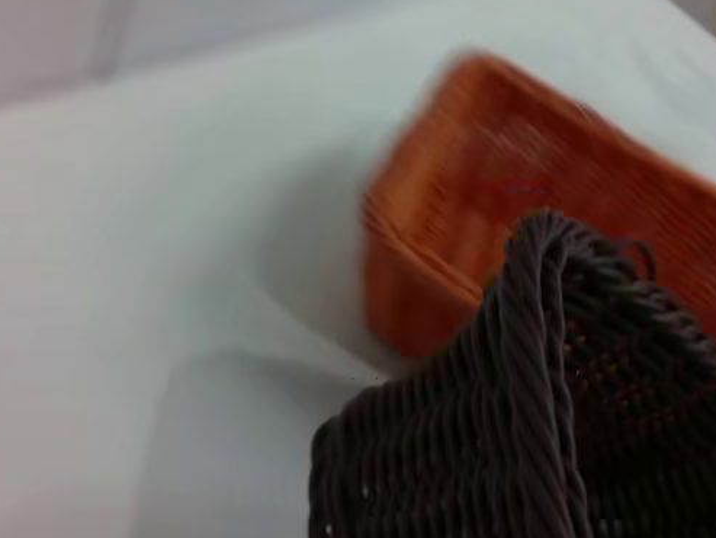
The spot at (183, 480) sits 40.5 cm from the camera.
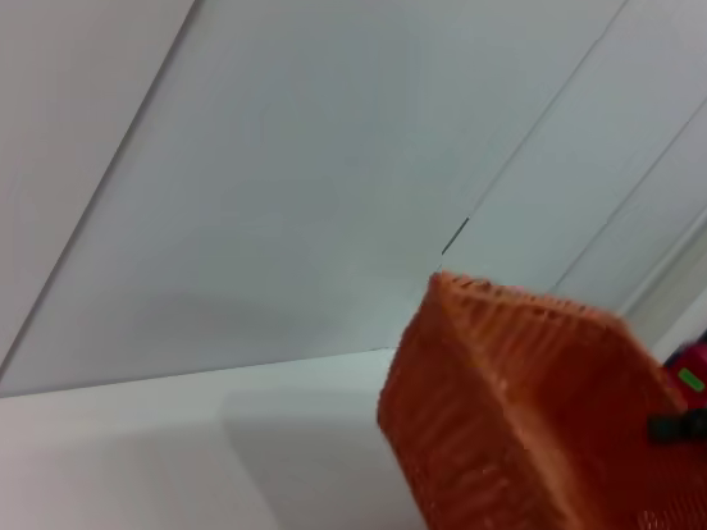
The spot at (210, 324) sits 54.9 cm from the camera.
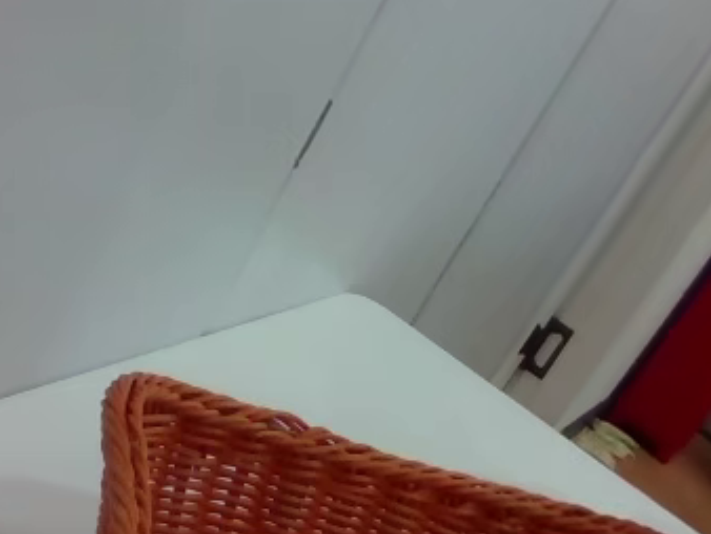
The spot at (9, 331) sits 56.7 cm from the camera.
